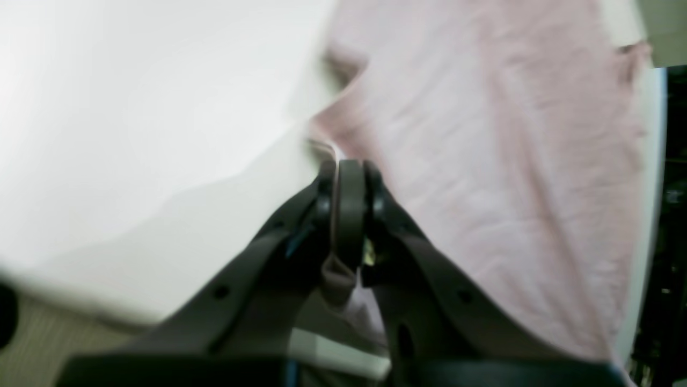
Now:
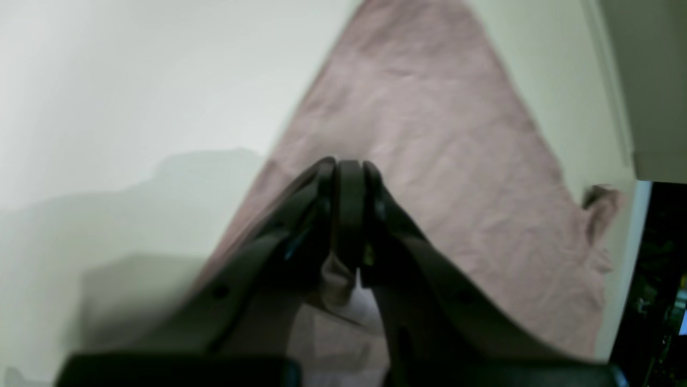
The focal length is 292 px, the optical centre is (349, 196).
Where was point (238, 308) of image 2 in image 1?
on the gripper
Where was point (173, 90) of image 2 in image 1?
out of view
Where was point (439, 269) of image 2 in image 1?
on the gripper
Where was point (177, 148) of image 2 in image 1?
out of view
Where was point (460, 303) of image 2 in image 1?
on the gripper
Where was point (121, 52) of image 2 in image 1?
out of view
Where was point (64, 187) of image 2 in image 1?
out of view
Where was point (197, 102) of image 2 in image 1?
out of view
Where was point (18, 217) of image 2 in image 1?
out of view
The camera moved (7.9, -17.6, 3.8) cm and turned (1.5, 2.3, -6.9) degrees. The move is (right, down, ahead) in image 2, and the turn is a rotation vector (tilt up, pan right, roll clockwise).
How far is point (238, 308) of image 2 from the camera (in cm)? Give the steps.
Same point in image 1: it moves with the camera, so can't triangulate
Depth by eye ≈ 5.9 cm
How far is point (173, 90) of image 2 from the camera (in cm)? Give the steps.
Same point in image 1: out of view, so can't triangulate
Depth by eye ≈ 15.1 cm
